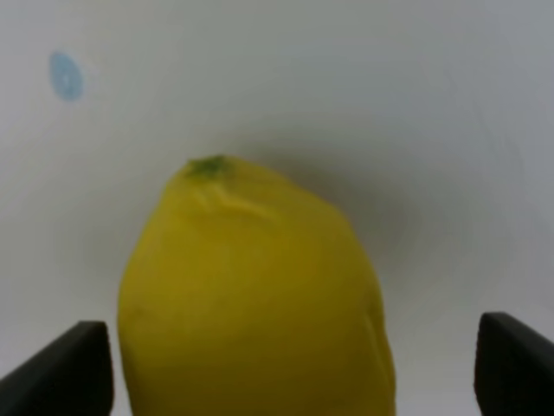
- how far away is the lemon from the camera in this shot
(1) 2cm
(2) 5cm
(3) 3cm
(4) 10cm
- 4
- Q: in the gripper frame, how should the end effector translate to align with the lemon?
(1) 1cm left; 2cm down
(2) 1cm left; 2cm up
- 2
